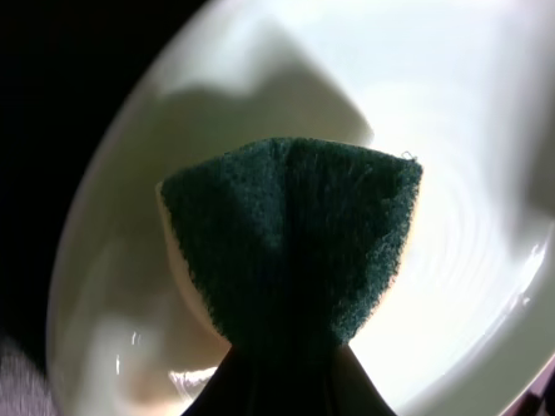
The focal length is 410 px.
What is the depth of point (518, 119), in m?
0.14
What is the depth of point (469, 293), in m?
0.17
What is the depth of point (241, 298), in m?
0.07
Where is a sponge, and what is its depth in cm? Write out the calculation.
Pixel: (288, 212)
Endpoints: (253, 359), (299, 138)
Span in pixels = √((299 - 253)² + (359 - 138)²) = 226 px
Actual span ≈ 4.1 cm
Distance = focal length × actual span / span in pixels = 410 × 4.1 / 226 = 7.4 cm
